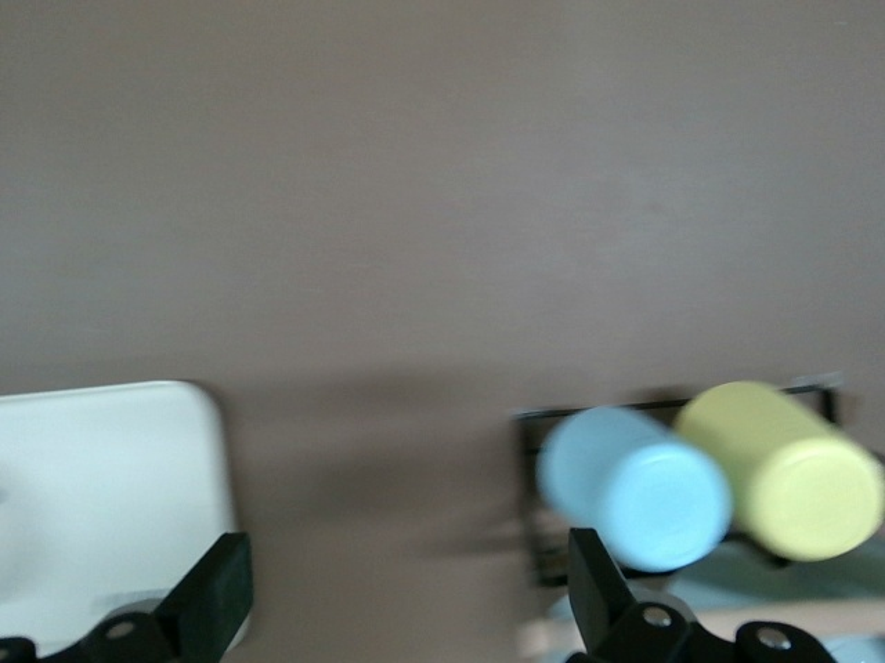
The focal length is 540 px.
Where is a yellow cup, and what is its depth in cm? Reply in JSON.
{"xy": [806, 486], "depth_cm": 23.9}
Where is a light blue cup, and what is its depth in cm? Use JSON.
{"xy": [616, 473], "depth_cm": 24.2}
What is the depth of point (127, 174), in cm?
39.9
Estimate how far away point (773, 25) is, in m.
0.372
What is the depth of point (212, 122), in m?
0.394
